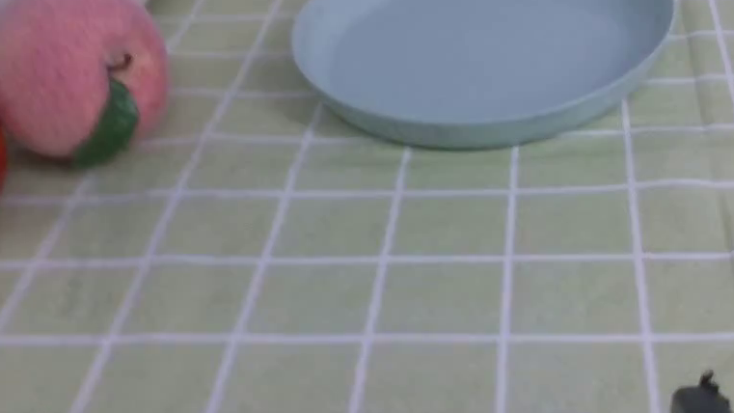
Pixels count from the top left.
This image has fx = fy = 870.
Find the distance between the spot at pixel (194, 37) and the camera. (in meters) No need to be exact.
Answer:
0.50 m
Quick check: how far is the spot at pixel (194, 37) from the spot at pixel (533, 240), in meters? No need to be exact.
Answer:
0.26 m
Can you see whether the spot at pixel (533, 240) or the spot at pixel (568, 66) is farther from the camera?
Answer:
the spot at pixel (568, 66)
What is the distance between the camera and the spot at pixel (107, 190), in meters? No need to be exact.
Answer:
0.41 m
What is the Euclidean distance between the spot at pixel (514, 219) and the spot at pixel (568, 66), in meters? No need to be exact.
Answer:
0.11 m
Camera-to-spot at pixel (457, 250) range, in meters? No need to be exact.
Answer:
0.33 m
